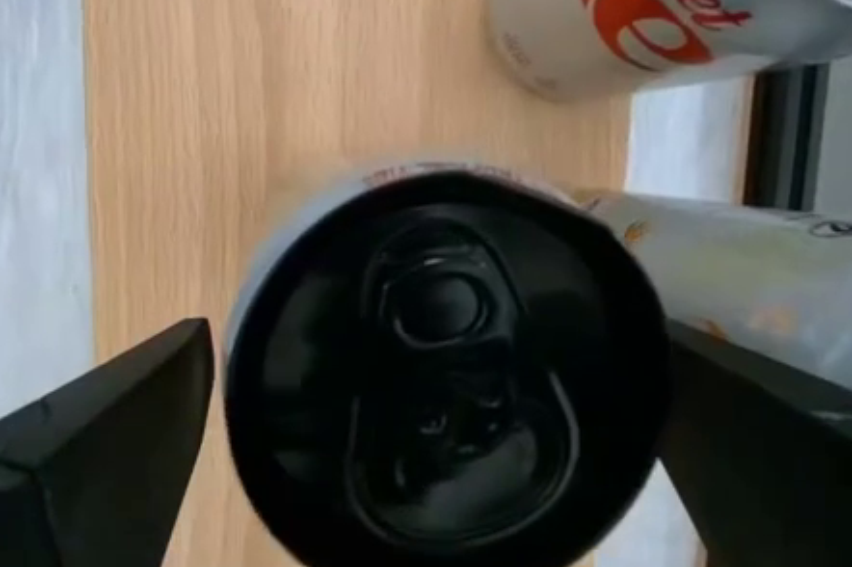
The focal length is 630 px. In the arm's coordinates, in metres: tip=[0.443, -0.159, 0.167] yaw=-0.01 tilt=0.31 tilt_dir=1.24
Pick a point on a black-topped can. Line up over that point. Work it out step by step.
Black-topped can: at (440, 365)
Where the gripper would land: (419, 355)
Error right in the image ≈ -0.002 m
Error up in the image ≈ 0.004 m
Image right, in the arm's axes = (cos(yaw), sin(yaw)) = (cos(-0.01), sin(-0.01)) = (1.000, -0.010)
Image up, in the arm's axes = (-sin(yaw), cos(yaw)) = (0.010, 1.000)
Move = error right × image right + error up × image up = -0.002 × (1.000, -0.010) + 0.004 × (0.010, 1.000) = (-0.002, 0.004) m
Target = tip + move = (0.443, -0.159) + (-0.002, 0.004) = (0.441, -0.155) m
Length of the move = √((-0.002)² + 0.004²) = 0.004 m
Lined up before the move (within 0.02 m)? 0.004 < 0.02, so yes
